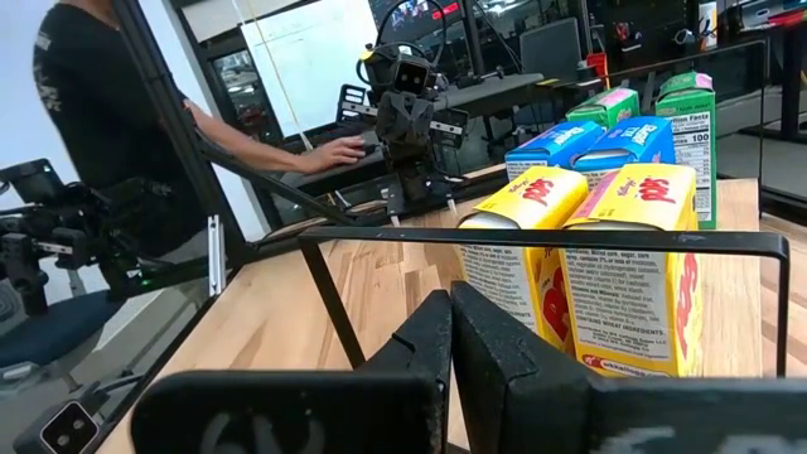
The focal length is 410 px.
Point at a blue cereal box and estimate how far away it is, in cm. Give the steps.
Position in the image: (564, 140)
Endpoints: (509, 173), (601, 127)
Span in pixels = √((601 - 509)² + (173 - 127)²) = 103 px
Real span ≈ 8.0 cm
Distance from the camera = focal length × real span / span in pixels = 410 × 8.0 / 103 = 31.8 cm
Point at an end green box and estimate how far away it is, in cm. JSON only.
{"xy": [685, 102], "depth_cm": 33.1}
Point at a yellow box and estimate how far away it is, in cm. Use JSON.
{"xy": [632, 289], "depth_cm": 15.1}
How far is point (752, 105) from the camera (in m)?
3.59
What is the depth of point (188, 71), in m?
3.31
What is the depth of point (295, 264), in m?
0.71
